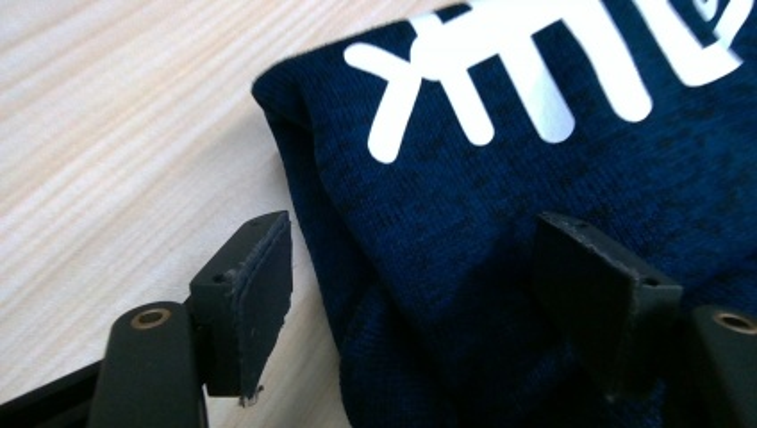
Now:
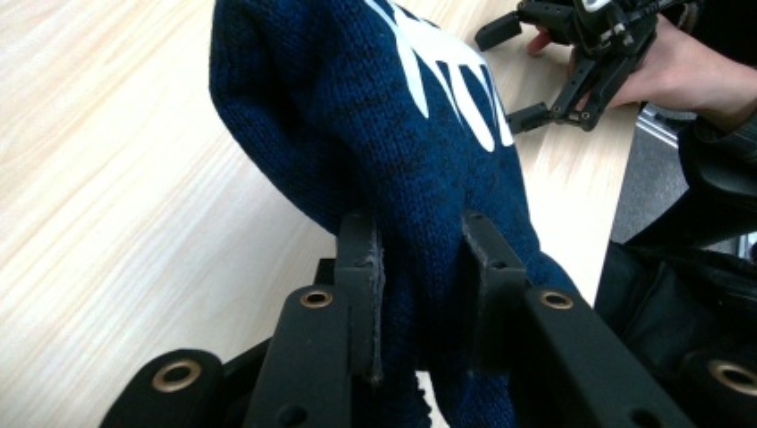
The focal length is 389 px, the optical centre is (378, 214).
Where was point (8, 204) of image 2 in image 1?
out of view
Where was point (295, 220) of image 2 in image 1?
hidden
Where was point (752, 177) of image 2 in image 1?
out of view
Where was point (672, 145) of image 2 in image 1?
out of view
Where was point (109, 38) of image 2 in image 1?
out of view
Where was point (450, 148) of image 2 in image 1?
moved
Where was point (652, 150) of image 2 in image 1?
out of view
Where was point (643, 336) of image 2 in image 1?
out of view
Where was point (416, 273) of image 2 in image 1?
moved
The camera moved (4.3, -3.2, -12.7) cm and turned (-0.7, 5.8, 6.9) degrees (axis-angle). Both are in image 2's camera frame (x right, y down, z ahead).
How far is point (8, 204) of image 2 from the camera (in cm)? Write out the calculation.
Same point in image 1: out of view, so can't triangulate
Depth by eye ≈ 24.8 cm
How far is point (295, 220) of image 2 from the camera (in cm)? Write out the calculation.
Same point in image 1: hidden, so can't triangulate
Depth by eye ≈ 28.0 cm
